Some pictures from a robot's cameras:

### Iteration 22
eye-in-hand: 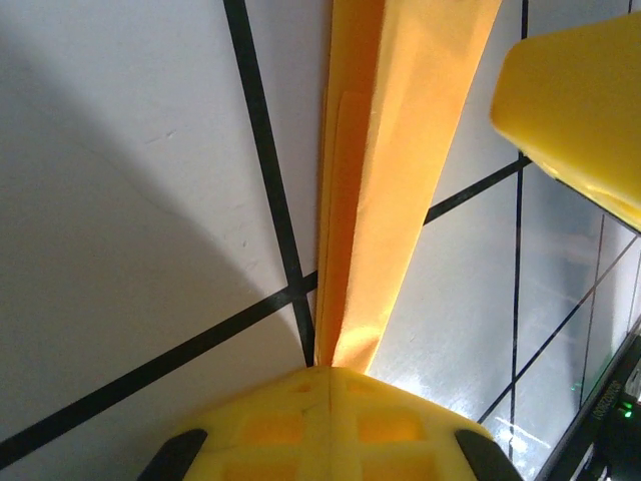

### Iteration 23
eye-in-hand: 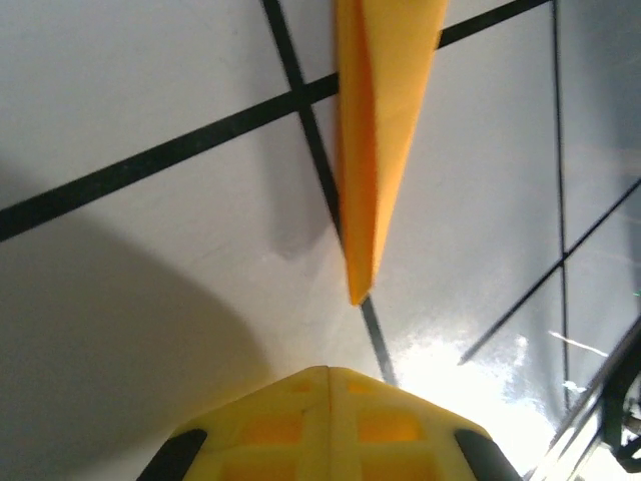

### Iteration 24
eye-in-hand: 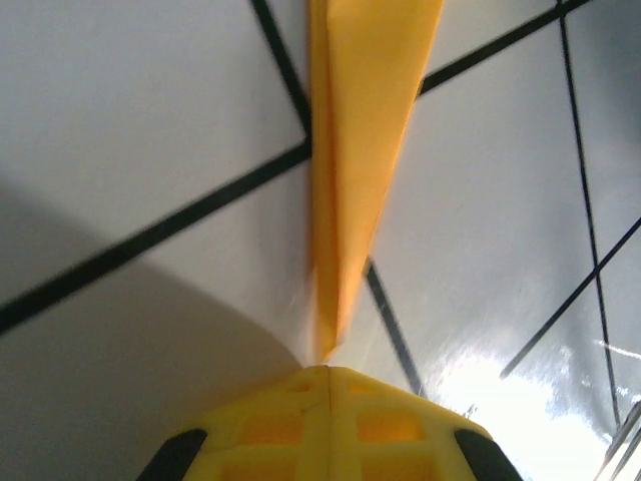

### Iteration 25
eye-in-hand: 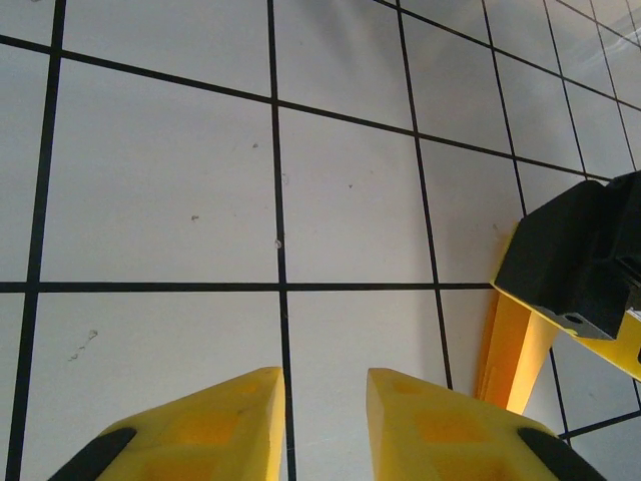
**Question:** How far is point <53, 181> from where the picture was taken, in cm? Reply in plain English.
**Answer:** Point <53, 181> is at a depth of 15.5 centimeters.

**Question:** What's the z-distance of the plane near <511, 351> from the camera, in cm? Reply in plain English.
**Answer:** The plane near <511, 351> lies at roughly 23.1 centimeters from the camera.

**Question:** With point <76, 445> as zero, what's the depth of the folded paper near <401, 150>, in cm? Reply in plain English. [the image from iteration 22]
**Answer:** The difference in camera distance, the folded paper near <401, 150> minus point <76, 445>, is 2.6 centimeters.

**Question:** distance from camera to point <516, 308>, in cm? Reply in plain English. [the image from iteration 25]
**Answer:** In camera coordinates, point <516, 308> has a depth of 24.1 centimeters.

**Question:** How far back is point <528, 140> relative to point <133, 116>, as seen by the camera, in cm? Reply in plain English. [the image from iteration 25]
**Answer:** The depth of point <528, 140> exceeds that of point <133, 116> by 14.7 centimeters.

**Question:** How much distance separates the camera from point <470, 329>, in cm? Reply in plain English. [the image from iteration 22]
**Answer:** The depth of point <470, 329> is 13.9 centimeters.

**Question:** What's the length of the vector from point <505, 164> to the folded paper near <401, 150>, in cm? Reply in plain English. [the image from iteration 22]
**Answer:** The distance separating point <505, 164> and the folded paper near <401, 150> is roughly 6.2 centimeters.

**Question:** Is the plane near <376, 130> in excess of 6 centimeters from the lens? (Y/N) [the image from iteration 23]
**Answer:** Y

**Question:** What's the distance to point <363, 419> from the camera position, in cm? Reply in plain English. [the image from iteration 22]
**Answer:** Point <363, 419> sits 7.1 centimeters from the camera.

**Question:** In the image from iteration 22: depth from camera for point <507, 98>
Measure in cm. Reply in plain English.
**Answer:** Point <507, 98> is at a depth of 7.2 centimeters.

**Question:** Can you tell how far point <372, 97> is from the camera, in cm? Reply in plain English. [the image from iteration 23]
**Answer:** The estimated depth of point <372, 97> from the camera is 8.6 centimeters.

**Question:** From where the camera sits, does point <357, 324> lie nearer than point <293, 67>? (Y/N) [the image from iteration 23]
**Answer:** N

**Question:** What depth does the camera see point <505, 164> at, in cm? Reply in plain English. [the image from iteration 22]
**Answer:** The distance between the lens and point <505, 164> is 13.1 centimeters.

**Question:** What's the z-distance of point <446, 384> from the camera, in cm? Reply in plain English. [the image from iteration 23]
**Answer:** From where the picture was taken, point <446, 384> is about 13.4 centimeters away.

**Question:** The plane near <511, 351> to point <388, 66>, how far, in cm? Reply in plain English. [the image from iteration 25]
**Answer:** The real-world distance between the plane near <511, 351> and point <388, 66> is approximately 19.6 centimeters.

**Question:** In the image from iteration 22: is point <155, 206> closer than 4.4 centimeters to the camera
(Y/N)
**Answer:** N

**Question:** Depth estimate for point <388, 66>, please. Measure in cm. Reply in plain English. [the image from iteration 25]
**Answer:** Point <388, 66> has a depth from the camera of 26.3 centimeters.

